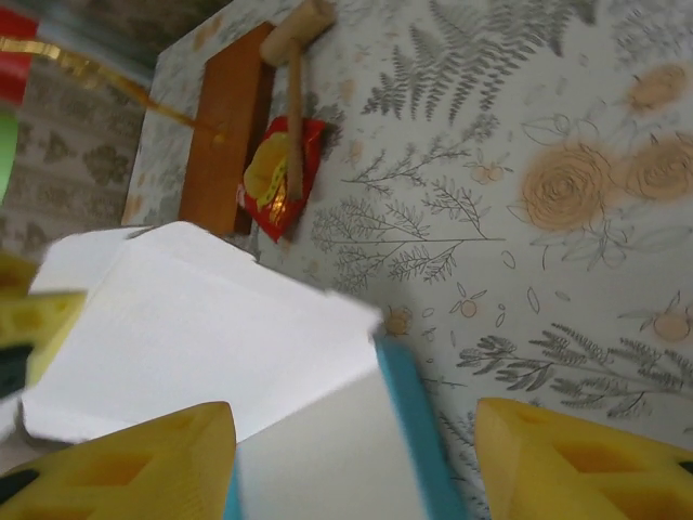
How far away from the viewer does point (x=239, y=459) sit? 339mm
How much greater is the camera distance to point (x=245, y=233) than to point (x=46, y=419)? 145mm
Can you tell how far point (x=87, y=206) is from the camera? 673mm
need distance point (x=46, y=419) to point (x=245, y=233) 204mm
